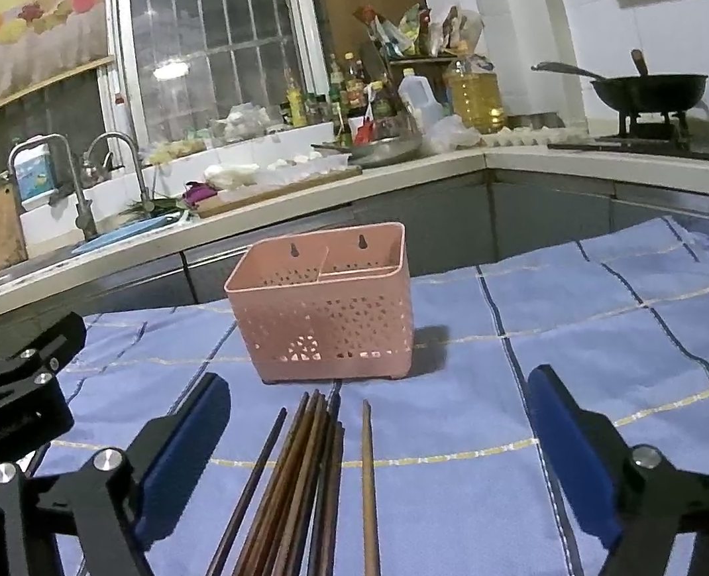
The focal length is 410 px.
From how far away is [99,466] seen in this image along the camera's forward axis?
0.222ft

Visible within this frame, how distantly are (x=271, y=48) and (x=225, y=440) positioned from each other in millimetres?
1559

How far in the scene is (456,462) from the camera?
10.30 inches

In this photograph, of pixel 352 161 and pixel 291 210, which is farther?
pixel 352 161

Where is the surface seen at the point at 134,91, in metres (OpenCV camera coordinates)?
(-0.801, -0.688, 1.186)

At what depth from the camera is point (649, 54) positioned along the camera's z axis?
812 mm

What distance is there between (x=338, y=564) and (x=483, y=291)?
1.226ft

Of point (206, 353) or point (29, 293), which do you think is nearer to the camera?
point (206, 353)

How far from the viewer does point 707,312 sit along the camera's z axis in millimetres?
308

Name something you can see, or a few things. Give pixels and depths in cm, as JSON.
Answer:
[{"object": "blue cloth", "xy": [605, 332], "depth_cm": 34.3}, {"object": "pink basket", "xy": [322, 309], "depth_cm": 35.0}]

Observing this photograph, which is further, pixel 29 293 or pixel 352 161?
pixel 352 161

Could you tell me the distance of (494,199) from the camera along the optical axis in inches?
38.90

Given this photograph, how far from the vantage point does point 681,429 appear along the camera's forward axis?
0.693 ft

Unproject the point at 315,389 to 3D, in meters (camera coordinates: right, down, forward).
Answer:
(-0.036, 0.094, 0.369)

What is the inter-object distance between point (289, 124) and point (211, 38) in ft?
1.731

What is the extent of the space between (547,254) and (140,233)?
2.730 ft

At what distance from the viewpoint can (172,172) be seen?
1.189 metres

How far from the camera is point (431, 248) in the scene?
97.1cm
